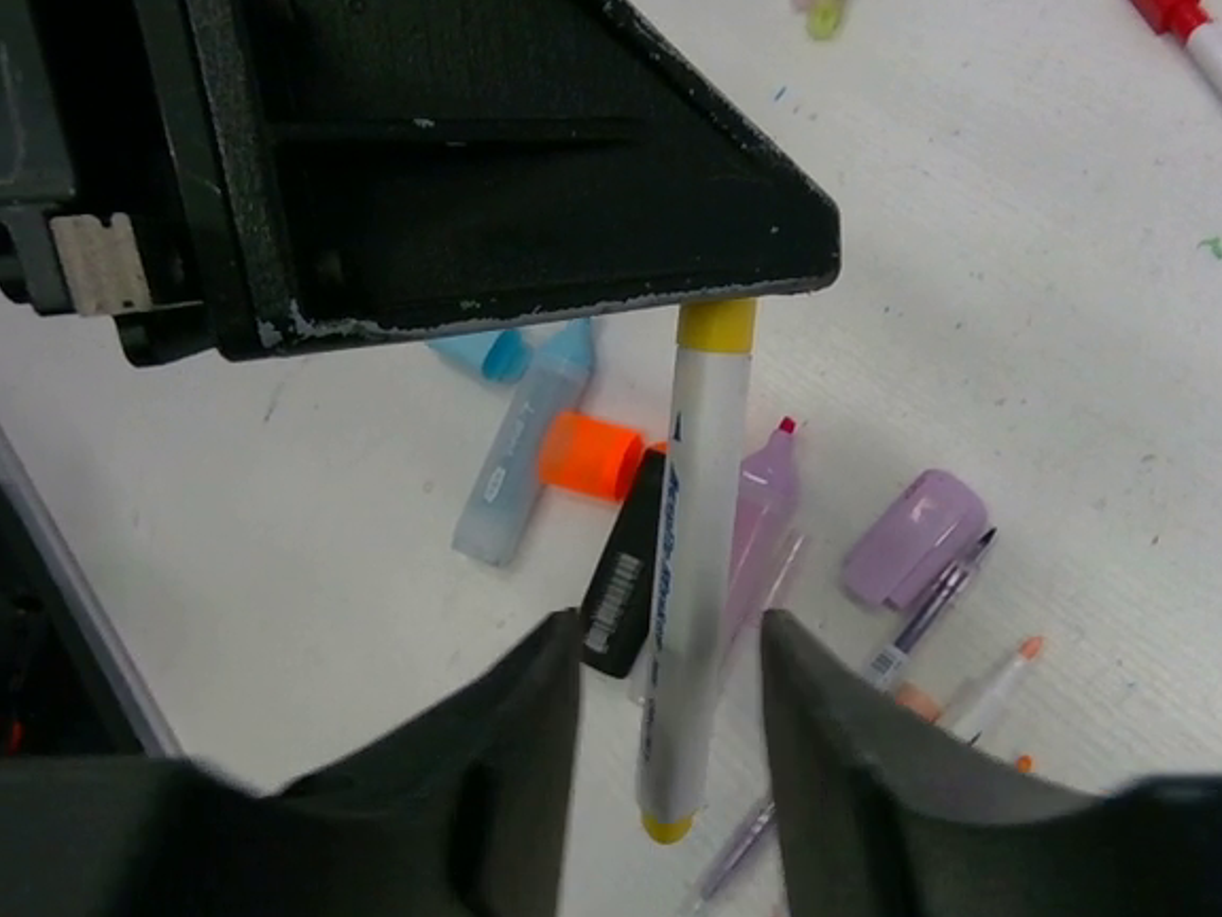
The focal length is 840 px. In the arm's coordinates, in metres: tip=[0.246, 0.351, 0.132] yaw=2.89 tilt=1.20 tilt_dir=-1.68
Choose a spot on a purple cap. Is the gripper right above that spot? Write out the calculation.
Purple cap: at (934, 525)
Spot straight below the gripper: (666, 597)
Gap right in the image ≈ 0.042 m
Gap up in the image ≈ 0.036 m
Image right, in the arm's axes = (cos(yaw), sin(yaw)) = (cos(2.89), sin(2.89)) = (-0.969, 0.249)
Image up, in the arm's axes = (-sin(yaw), cos(yaw)) = (-0.249, -0.969)
Move = gap right * image right + gap up * image up = 0.042 * (-0.969, 0.249) + 0.036 * (-0.249, -0.969) = (-0.050, -0.024) m
Target = tip + move = (0.246, 0.351) + (-0.050, -0.024) = (0.196, 0.327) m
Length of the move = sqrt((-0.050)^2 + (-0.024)^2) = 0.055 m
Lined up (within 0.02 m)? 0.055 >= 0.02, so no
